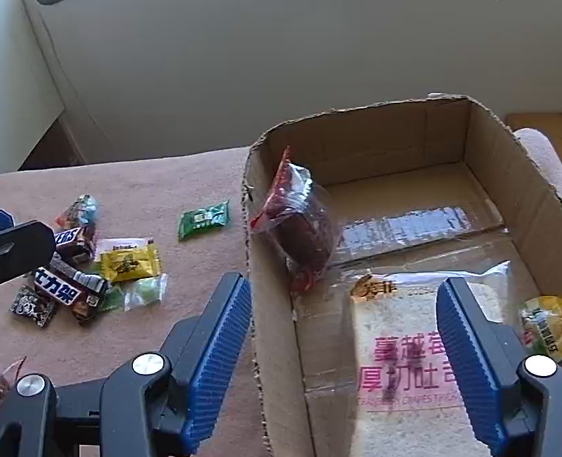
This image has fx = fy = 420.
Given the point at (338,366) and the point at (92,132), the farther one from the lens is the point at (92,132).
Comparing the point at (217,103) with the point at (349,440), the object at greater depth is the point at (217,103).
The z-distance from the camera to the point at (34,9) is 25.8in.
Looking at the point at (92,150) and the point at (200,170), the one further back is the point at (92,150).
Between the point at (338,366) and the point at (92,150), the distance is 34.6in.
